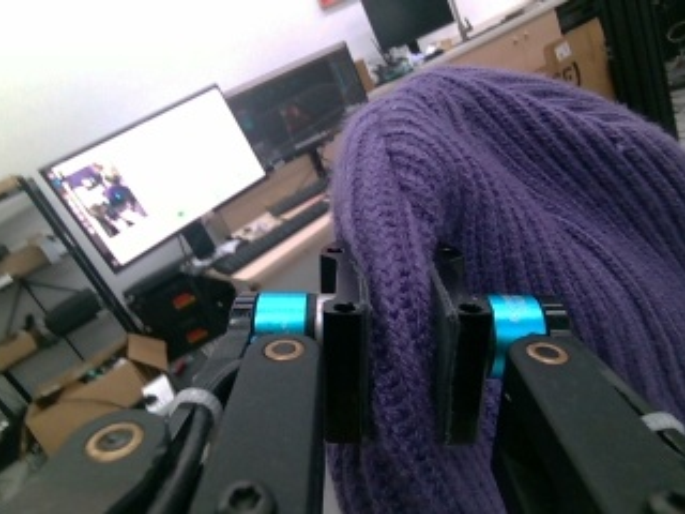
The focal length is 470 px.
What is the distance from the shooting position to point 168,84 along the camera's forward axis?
2.75 m

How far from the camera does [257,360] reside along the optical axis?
0.07 m

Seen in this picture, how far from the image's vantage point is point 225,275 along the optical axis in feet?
4.62

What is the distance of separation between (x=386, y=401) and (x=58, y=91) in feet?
9.95

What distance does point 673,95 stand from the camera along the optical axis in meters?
2.97

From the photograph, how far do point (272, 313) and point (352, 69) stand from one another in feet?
6.24

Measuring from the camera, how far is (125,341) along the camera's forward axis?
2.47m

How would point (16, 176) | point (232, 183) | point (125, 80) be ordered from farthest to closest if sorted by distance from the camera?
point (125, 80) > point (16, 176) > point (232, 183)

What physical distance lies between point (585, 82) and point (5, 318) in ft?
11.91

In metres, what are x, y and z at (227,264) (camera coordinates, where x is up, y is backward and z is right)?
(-0.023, -1.468, -0.361)

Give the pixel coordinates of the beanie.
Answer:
(574, 215)

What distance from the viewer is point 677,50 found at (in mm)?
3127

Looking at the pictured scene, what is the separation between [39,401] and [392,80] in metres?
2.56

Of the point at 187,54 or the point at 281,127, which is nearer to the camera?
the point at 281,127

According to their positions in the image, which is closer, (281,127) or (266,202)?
(281,127)

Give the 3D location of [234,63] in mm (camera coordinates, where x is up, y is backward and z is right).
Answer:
(1215, -2903, -677)

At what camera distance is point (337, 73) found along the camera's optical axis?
5.967ft

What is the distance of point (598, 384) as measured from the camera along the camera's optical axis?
66 millimetres
